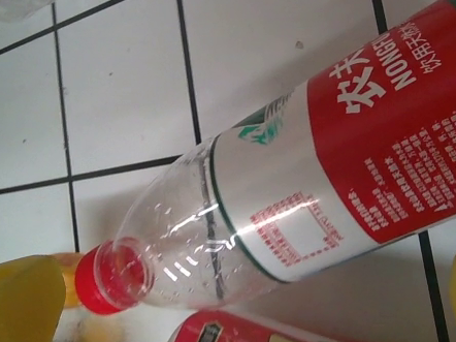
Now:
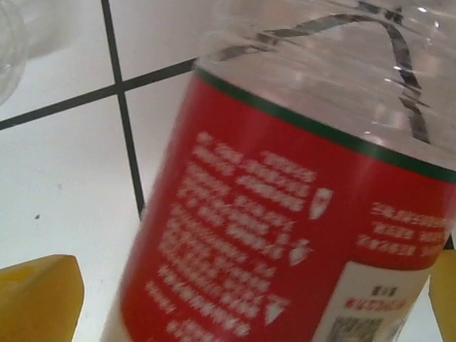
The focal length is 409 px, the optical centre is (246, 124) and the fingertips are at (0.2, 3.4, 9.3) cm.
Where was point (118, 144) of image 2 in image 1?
[172, 14]
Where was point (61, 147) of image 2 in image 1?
[130, 22]
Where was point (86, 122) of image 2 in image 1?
[149, 0]
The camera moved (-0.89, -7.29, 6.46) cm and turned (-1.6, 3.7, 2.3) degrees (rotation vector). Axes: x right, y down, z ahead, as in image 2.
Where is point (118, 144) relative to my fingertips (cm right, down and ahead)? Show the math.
In image 1: (172, 14)
Lens distortion: small
Without the rotation = (172, 14) rotated by (1.6, -3.7, -2.3) degrees = (139, 4)
Disparity in y = 4 - 144 = -140 px
Pixels from centre = 4 - 124 = -120 px
Depth = (focal length * move down - pixels from centre * move ahead) / disparity = (409 * (-7.29) - (-120) * 6.46) / (-140) = (-2981.61 - (-775.2)) / (-140) = -2206.41 / (-140) = 15.8 cm
Right of the camera = (x - centre x) * depth / focal length = (118 - 246) * 15.8 / 409 = -4.9 cm
Down from the camera = (y - centre y) * depth / focal length = (144 - 124) * 15.8 / 409 = 0.8 cm
Offset = (right, down, depth) - fingertips = (-4.9, 0.8, 15.8) - (0.2, 3.4, 9.3) = (-5.1, -2.6, 6.5) cm
Between the fingers? no
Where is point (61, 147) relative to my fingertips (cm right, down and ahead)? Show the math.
In image 1: (130, 22)
Lens distortion: small
Without the rotation = (130, 22) rotated by (1.6, -3.7, -2.3) degrees = (96, 13)
Disparity in y = 13 - 147 = -134 px
Pixels from centre = 13 - 124 = -111 px
Depth = (focal length * move down - pixels from centre * move ahead) / disparity = (409 * (-7.29) - (-111) * 6.46) / (-134) = (-2981.61 - (-717.06)) / (-134) = -2264.55 / (-134) = 16.9 cm
Right of the camera = (x - centre x) * depth / focal length = (61 - 246) * 16.9 / 409 = -7.6 cm
Down from the camera = (y - centre y) * depth / focal length = (147 - 124) * 16.9 / 409 = 1.0 cm
Offset = (right, down, depth) - fingertips = (-7.6, 1.0, 16.9) - (0.2, 3.4, 9.3) = (-7.8, -2.4, 7.6) cm
Between the fingers? no
